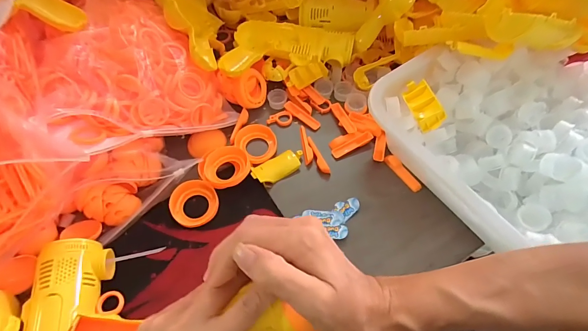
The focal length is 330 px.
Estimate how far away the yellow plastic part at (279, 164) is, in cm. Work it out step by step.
Edge pixels: (253, 177), (302, 152)
True span ≈ 7.5 cm
Span in the image = √((302 - 253)² + (177 - 152)²) = 55 px
Depth = focal length × true span / span in the image = 330 × 7.5 / 55 = 45.0 cm
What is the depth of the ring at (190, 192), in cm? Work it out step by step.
Edge pixels: (168, 204), (219, 204)
True span ≈ 6.4 cm
Span in the image = 219 - 168 = 51 px
Depth = focal length × true span / span in the image = 330 × 6.4 / 51 = 41.4 cm
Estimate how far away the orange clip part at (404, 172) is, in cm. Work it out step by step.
Edge pixels: (387, 155), (419, 190)
True span ≈ 6.4 cm
Span in the image = √((419 - 387)² + (190 - 155)²) = 47 px
Depth = focal length × true span / span in the image = 330 × 6.4 / 47 = 44.9 cm
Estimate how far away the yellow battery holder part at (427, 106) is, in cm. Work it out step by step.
Edge pixels: (410, 81), (436, 129)
True span ≈ 6.7 cm
Span in the image = √((436 - 410)² + (129 - 81)²) = 55 px
Depth = focal length × true span / span in the image = 330 × 6.7 / 55 = 40.2 cm
